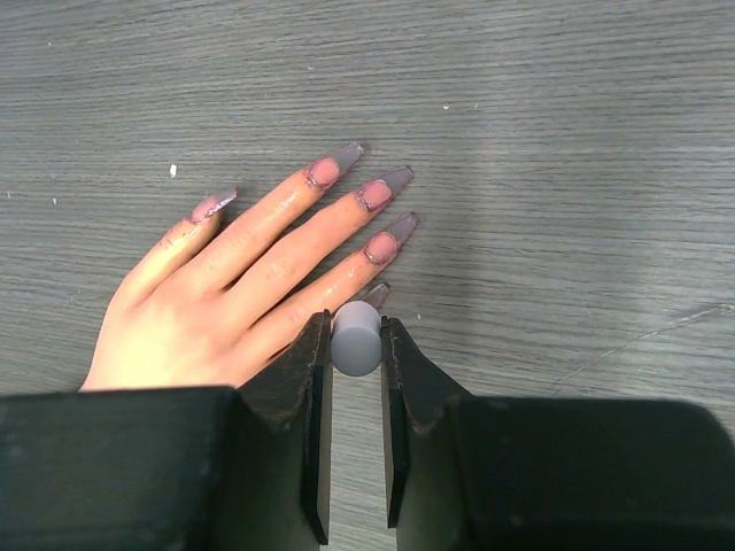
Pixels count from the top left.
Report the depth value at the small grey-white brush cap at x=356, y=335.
Roughly 4.9 inches from the viewpoint.

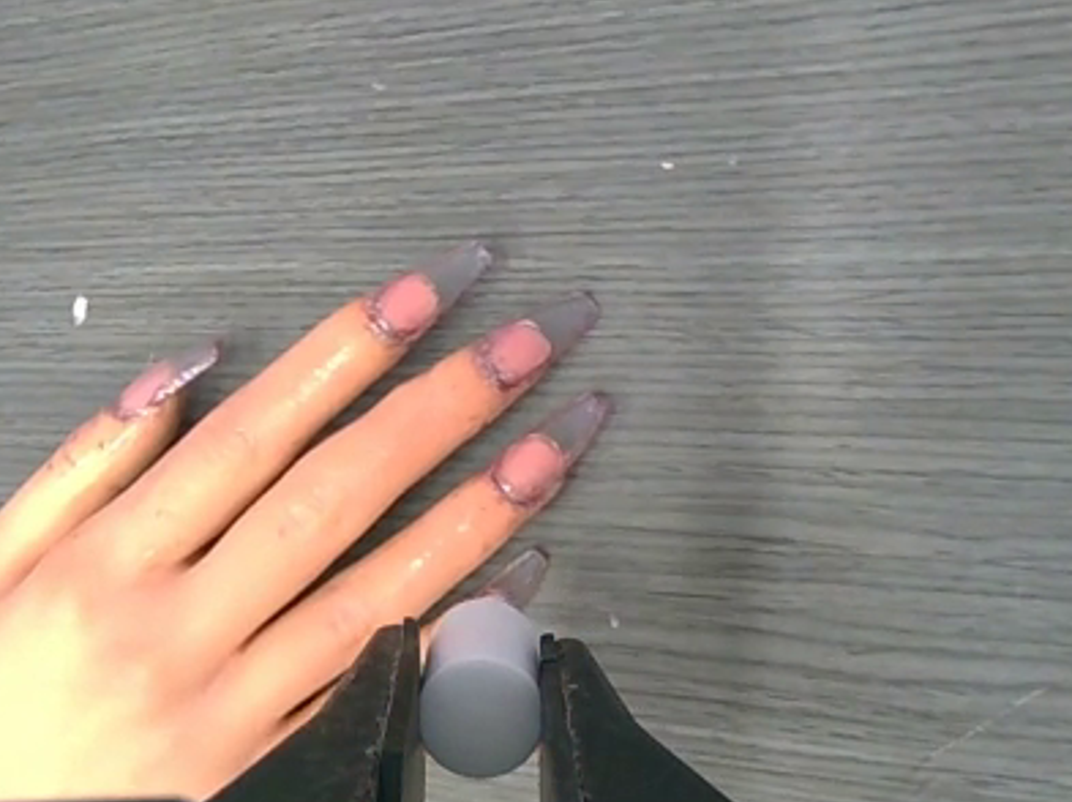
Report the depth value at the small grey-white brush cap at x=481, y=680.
Roughly 4.9 inches from the viewpoint.

